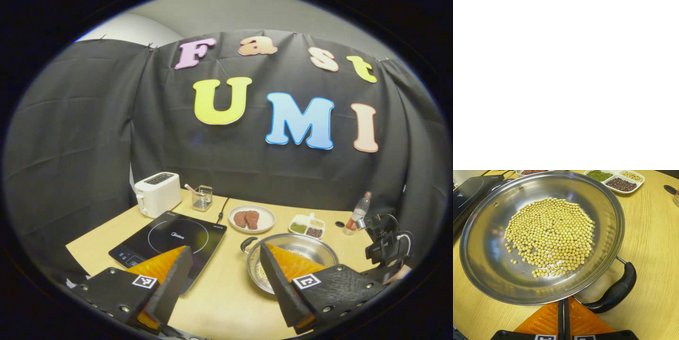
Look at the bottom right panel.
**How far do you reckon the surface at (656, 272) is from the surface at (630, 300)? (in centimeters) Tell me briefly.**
Close to 7.4 cm.

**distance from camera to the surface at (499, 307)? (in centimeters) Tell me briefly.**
Estimated at 19.9 cm.

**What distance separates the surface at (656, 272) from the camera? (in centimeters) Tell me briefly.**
Close to 19.7 cm.

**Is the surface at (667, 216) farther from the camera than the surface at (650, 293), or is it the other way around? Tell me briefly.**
I think the surface at (667, 216).

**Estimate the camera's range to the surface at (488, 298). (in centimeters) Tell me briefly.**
Maybe 20.8 cm.

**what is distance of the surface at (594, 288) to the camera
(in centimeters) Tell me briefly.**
Roughly 20.3 cm from the viewpoint.

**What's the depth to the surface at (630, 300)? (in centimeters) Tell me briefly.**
18.6 cm, roughly.

